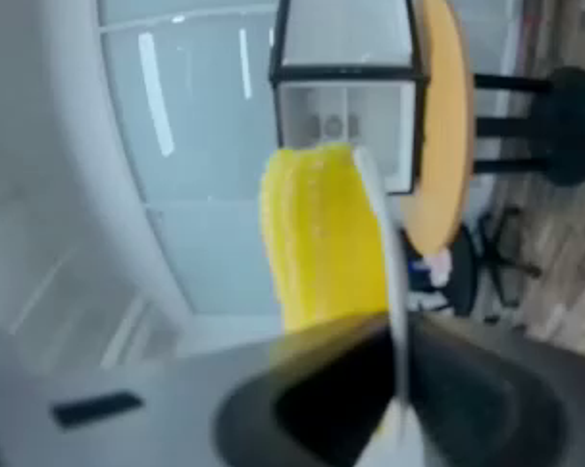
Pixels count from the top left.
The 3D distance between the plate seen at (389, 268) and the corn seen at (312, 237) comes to 33 mm.
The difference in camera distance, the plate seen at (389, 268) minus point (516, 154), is -1076 mm.
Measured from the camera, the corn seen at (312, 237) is 118 mm away.
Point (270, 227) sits 128 mm from the camera.
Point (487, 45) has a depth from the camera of 1049 mm.
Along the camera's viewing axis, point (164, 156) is 1759 mm out.
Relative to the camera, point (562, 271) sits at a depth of 951 mm.
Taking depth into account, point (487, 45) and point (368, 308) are 1658 mm apart.
